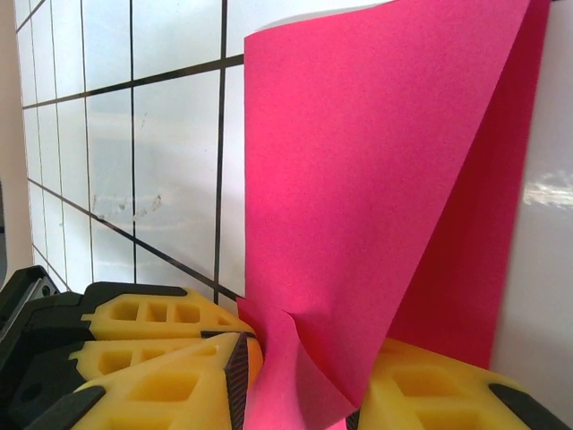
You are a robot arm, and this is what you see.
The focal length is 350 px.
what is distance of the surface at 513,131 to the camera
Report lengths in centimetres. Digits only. 7.6
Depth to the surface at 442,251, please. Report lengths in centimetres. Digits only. 8.9
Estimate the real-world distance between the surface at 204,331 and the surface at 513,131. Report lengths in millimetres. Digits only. 119
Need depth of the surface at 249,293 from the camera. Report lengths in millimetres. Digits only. 149
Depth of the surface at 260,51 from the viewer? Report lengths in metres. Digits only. 0.131
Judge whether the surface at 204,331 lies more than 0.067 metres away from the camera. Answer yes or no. Yes
